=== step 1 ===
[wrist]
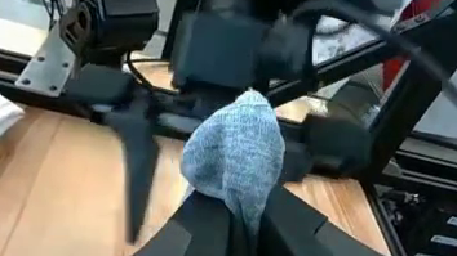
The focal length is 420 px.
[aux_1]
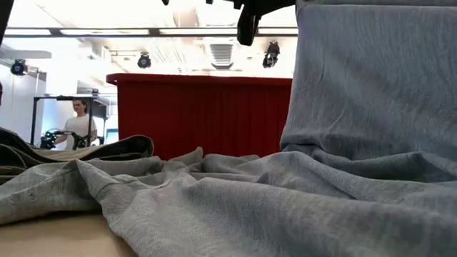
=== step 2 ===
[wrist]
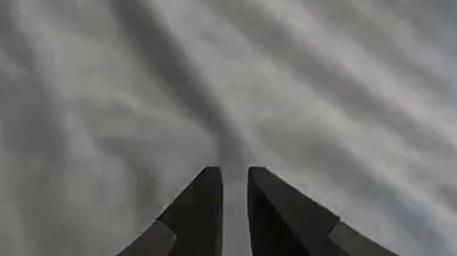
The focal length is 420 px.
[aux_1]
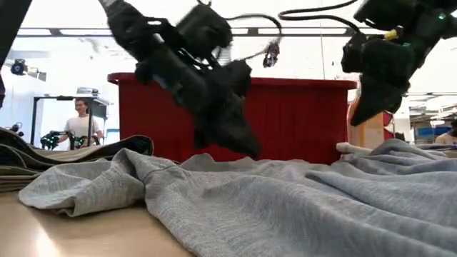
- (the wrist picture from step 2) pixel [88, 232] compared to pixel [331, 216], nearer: pixel [331, 216]
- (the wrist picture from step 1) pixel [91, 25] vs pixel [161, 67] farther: pixel [161, 67]
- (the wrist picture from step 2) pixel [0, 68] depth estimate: 0.135m
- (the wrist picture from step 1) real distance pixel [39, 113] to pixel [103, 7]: 0.156m
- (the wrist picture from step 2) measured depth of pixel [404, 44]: 0.205m
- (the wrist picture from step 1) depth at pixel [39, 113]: 0.464m
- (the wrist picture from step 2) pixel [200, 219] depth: 0.075m
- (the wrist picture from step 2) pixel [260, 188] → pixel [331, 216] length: 0.018m
